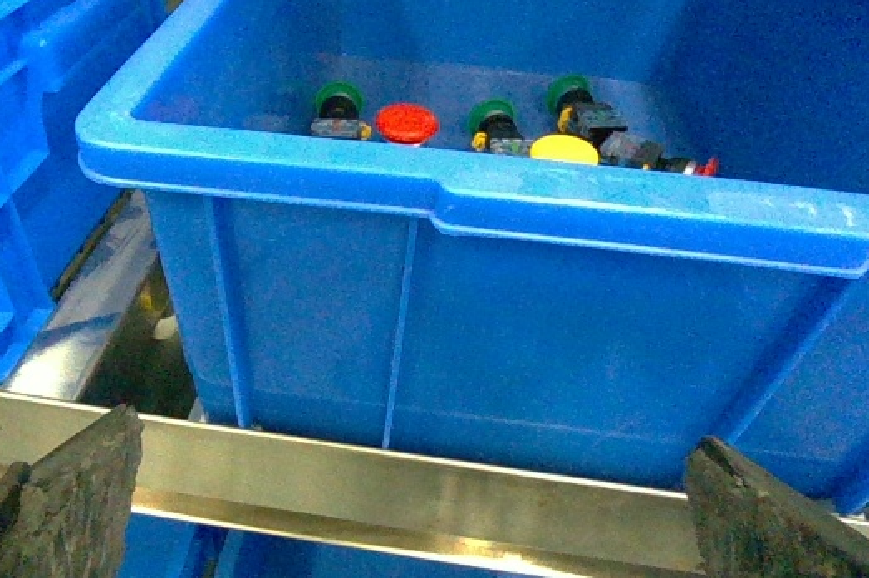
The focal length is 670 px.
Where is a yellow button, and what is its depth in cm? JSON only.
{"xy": [557, 145], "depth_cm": 44.2}
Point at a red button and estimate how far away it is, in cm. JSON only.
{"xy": [406, 123], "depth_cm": 48.0}
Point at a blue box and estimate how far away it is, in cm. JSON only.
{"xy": [446, 301], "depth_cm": 22.6}
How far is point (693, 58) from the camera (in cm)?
54.3
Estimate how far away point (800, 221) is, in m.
0.176
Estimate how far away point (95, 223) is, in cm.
40.7
